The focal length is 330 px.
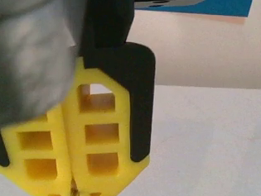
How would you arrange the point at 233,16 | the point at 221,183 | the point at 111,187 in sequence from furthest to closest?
the point at 233,16 > the point at 221,183 > the point at 111,187

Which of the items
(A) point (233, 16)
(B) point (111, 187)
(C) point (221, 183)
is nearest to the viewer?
(B) point (111, 187)

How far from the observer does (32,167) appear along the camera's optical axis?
0.357ft

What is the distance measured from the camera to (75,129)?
0.101m

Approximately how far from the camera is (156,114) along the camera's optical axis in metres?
0.533

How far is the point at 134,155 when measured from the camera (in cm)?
10.7

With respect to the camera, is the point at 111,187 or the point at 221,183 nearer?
the point at 111,187

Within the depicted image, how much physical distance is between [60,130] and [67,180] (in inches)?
0.76

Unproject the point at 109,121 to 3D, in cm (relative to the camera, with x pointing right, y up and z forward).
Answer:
(-0.7, -0.7, 10.1)

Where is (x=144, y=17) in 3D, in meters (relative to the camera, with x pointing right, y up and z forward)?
(0.026, 0.155, 0.641)

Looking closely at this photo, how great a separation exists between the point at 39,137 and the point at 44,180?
1.5cm

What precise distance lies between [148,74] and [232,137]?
0.433 meters

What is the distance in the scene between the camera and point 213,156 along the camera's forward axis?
44.7cm

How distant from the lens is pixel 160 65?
69.6 centimetres

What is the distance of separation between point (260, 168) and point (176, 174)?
4.69 inches

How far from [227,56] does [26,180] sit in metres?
0.664

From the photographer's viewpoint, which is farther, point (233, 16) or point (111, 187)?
point (233, 16)

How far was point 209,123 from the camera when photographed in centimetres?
53.0

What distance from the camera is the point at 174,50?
2.251ft

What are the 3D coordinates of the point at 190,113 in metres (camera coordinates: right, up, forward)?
(0.097, -0.026, 0.551)

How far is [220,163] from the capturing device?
434mm
